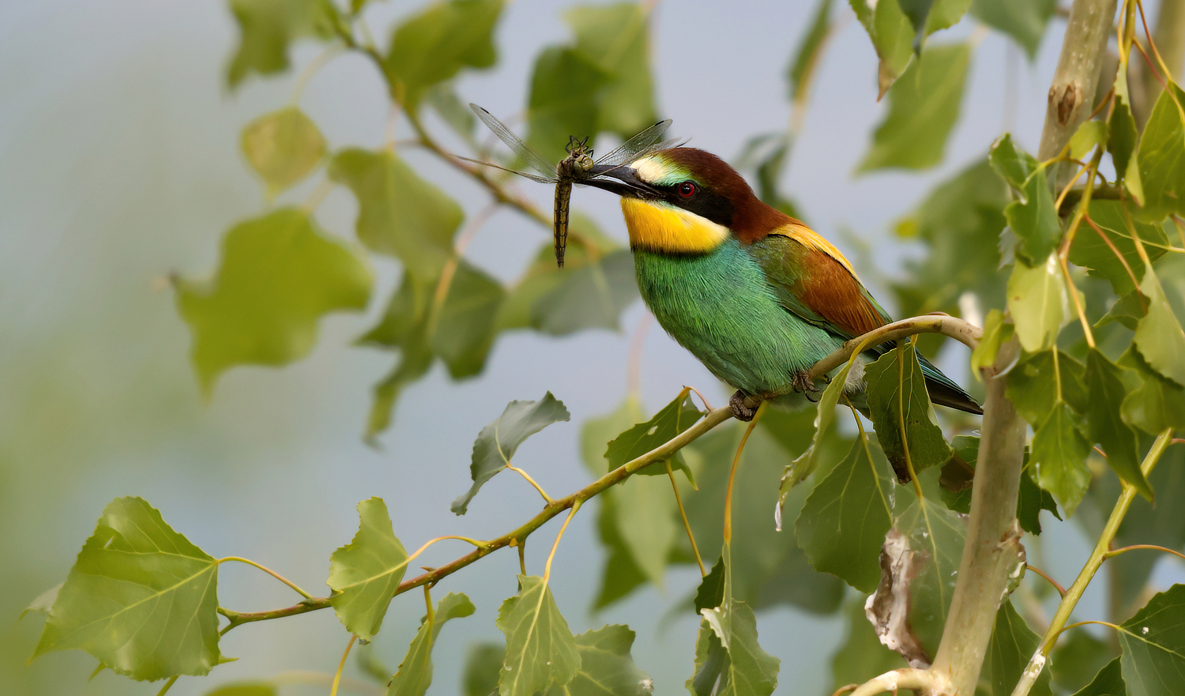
Prompt: real length of the dragonfly in millimeters? Just the number.
Response: 91

Prompt: How far is it from the dragonfly @ (573, 163) over to the bee-eater bird @ (743, 279) in millimeters? Just the number.
Response: 92

